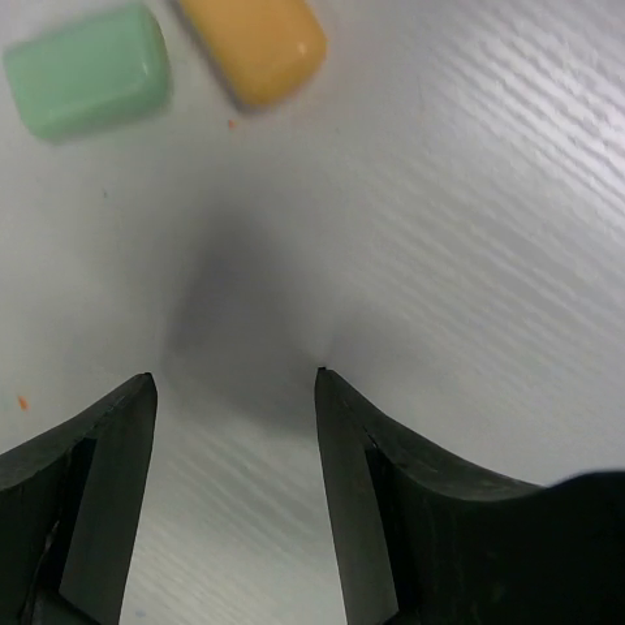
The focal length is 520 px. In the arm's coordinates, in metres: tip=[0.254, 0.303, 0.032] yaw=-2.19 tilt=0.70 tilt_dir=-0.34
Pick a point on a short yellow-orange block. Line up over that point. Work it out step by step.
Short yellow-orange block: at (266, 44)
Spot straight below the gripper: (239, 376)
Gap right in the image ≈ 0.013 m
Gap up in the image ≈ 0.085 m
Image right, in the arm's axes = (cos(yaw), sin(yaw)) = (cos(-2.19), sin(-2.19)) = (-0.580, -0.814)
Image up, in the arm's axes = (-sin(yaw), cos(yaw)) = (0.814, -0.580)
Move = gap right · image right + gap up · image up = 0.013 · (-0.580, -0.814) + 0.085 · (0.814, -0.580) = (0.062, -0.060) m
Target = tip + move = (0.254, 0.303) + (0.062, -0.060) = (0.316, 0.243) m
Distance to move = √(0.062² + (-0.060)²) = 0.086 m
Lined up before the move (within 0.02 m)? 0.086 ≥ 0.02, so no
